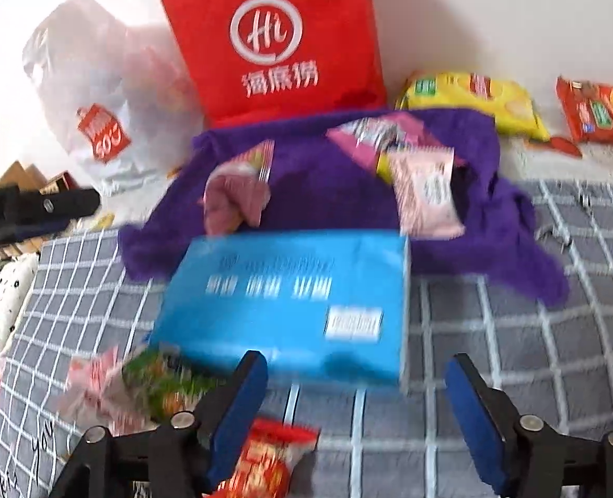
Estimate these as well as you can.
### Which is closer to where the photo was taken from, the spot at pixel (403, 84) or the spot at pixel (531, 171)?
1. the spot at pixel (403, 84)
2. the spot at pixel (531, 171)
2. the spot at pixel (531, 171)

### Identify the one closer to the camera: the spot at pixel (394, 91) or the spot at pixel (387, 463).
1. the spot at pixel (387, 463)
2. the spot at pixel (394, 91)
1. the spot at pixel (387, 463)

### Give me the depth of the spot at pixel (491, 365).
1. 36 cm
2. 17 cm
2. 17 cm

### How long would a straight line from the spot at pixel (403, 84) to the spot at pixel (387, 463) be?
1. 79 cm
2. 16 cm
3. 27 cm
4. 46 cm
4. 46 cm

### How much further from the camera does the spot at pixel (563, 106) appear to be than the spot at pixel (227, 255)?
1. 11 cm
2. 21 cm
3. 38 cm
1. 11 cm

